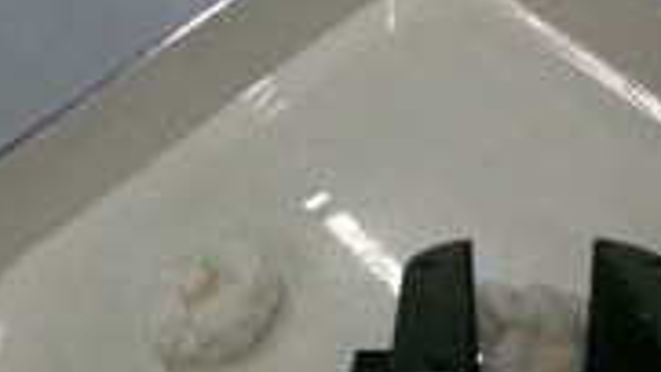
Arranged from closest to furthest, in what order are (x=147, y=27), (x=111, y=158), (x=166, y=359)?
(x=166, y=359) < (x=111, y=158) < (x=147, y=27)

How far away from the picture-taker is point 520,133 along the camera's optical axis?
0.505 ft

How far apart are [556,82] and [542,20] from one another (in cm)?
1.6

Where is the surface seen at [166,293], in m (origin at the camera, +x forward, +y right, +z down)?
(0.142, -0.028, 0.019)

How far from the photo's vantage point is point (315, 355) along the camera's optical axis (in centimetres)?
13.9

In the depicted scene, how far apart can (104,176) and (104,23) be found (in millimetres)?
53

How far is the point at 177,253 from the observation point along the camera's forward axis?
14.6 centimetres

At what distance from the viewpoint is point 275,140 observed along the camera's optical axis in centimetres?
17.0

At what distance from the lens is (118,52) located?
7.91 inches

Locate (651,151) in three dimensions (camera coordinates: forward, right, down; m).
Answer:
(0.143, 0.061, -0.007)

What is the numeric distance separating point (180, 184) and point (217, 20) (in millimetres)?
34

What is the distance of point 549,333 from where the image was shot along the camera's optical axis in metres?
0.094

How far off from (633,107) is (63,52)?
13.5cm

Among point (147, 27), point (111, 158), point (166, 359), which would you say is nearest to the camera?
point (166, 359)

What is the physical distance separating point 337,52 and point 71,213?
0.212ft

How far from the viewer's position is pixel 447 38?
17.3cm

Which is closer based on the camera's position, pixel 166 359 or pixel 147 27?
pixel 166 359

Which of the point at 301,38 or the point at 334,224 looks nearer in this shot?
the point at 334,224

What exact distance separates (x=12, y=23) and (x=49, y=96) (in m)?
0.031

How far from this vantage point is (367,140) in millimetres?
163

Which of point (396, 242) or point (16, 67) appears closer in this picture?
point (396, 242)

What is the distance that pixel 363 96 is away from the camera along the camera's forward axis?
17.0cm

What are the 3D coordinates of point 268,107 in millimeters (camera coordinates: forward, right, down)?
(176, -12, -16)
